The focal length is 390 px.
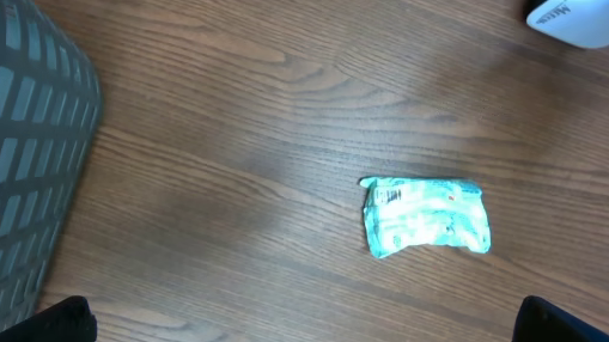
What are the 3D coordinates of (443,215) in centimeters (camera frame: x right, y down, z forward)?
(13.1, 4.3, 37.5)

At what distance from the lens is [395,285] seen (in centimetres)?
40.6

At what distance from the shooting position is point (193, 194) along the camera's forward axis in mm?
379

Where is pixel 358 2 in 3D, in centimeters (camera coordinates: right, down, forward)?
(5.3, -16.7, 39.2)

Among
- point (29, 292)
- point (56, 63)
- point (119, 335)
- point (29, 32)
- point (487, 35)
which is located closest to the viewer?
point (29, 32)

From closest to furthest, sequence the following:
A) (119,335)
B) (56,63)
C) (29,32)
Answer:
(29,32) → (56,63) → (119,335)

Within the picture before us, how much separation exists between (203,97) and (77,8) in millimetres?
145

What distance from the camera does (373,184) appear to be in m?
0.387

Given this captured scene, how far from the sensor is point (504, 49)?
0.412 m

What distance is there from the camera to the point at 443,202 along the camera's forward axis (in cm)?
37.3

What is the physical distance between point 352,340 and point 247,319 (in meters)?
0.112

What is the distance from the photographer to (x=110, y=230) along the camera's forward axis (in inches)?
14.58

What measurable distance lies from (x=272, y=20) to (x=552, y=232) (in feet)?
1.206

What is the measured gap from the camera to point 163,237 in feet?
1.236

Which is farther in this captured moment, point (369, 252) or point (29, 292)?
point (369, 252)

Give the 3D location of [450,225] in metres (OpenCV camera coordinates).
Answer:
(0.139, 0.052, 0.376)

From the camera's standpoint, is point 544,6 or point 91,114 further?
point 544,6

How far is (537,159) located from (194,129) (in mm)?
357

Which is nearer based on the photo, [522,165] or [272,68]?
[272,68]

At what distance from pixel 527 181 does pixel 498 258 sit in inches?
3.44

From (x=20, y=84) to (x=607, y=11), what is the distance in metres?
0.462

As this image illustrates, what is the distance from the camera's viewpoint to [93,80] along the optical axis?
319mm

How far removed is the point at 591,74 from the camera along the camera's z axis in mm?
424
